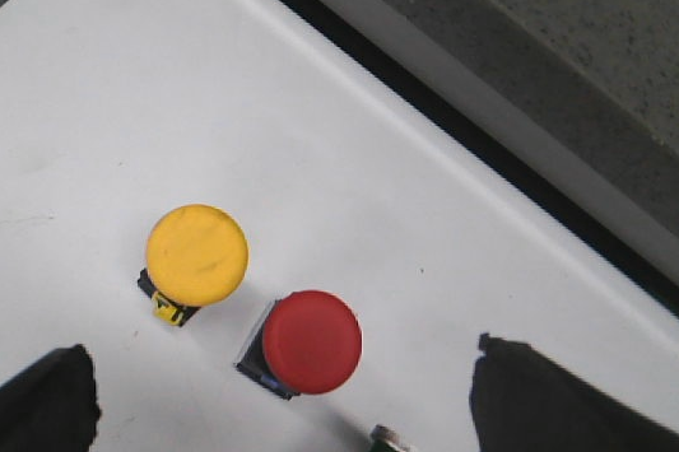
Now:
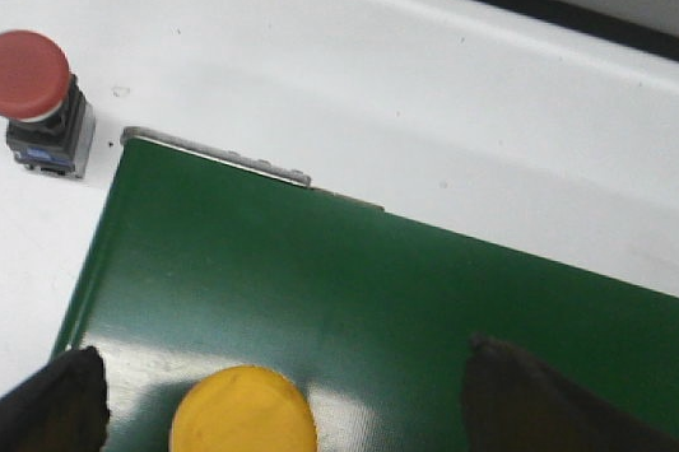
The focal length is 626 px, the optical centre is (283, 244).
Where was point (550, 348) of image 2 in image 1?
out of view
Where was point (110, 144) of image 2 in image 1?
hidden
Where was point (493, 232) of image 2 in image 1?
out of view
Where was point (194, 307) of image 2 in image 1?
out of view
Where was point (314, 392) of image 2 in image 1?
out of view
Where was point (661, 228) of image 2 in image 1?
out of view
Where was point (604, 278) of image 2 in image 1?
out of view
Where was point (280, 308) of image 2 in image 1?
out of view
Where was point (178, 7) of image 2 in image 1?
[429, 242]
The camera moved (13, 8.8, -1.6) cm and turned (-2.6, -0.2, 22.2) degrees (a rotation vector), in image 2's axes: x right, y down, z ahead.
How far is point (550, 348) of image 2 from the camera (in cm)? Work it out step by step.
In image 1: out of view, so can't triangulate
Depth ≈ 26.0 cm
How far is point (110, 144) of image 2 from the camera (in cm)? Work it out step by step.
In image 1: hidden, so can't triangulate
Depth ≈ 33.0 cm
